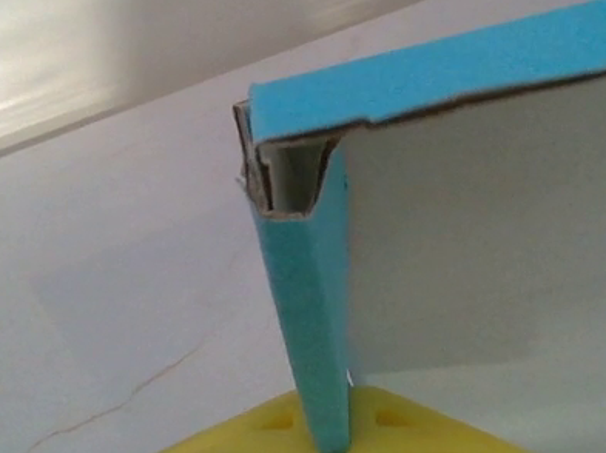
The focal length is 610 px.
Input: With this view, which vertical direction should the gripper go to avoid bumping into the paper box at (540, 224)?
[1] down
[2] up
Output: [1]
Input: To line up with the paper box at (540, 224), does the gripper go right or left?
[1] left
[2] right
Output: [2]
